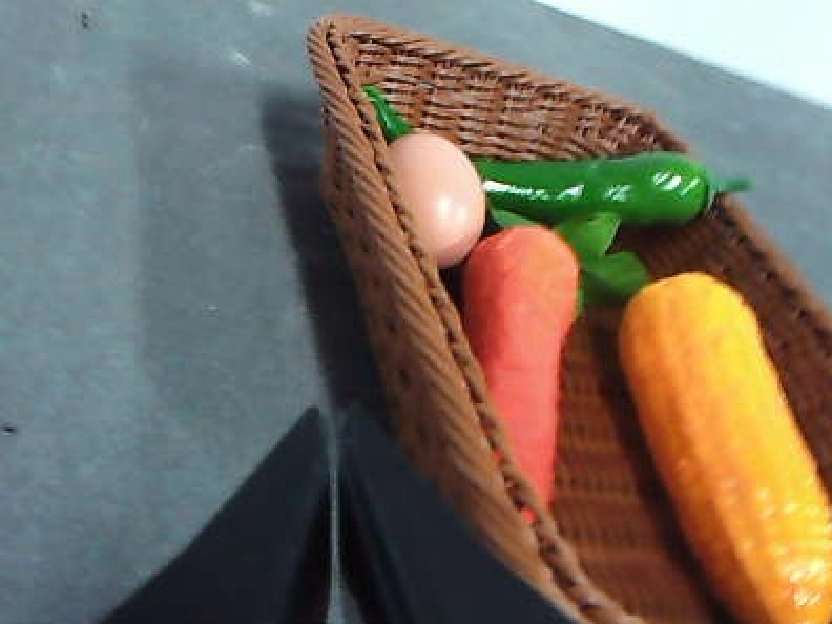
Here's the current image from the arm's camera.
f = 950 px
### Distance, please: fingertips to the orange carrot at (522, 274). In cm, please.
The fingertips are 21.3 centimetres from the orange carrot at (522, 274).

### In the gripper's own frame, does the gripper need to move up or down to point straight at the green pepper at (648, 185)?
For pointing at the green pepper at (648, 185), the required vertical shift in the gripper frame is down.

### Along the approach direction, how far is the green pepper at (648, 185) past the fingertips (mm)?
About 284 millimetres, forward only.

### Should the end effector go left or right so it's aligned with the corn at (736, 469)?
The answer is right.

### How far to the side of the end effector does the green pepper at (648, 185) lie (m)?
0.134 metres right, more or less.

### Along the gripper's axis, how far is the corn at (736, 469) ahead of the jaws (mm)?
136 millimetres more.

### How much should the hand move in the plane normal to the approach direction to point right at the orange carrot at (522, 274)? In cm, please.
To center the orange carrot at (522, 274) on the tool axis, the gripper moves 6.3 centimetres right and 6.6 centimetres down.

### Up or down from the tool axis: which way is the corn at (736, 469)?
In the gripper frame, pointing straight at the corn at (736, 469) requires the gripper to move down.

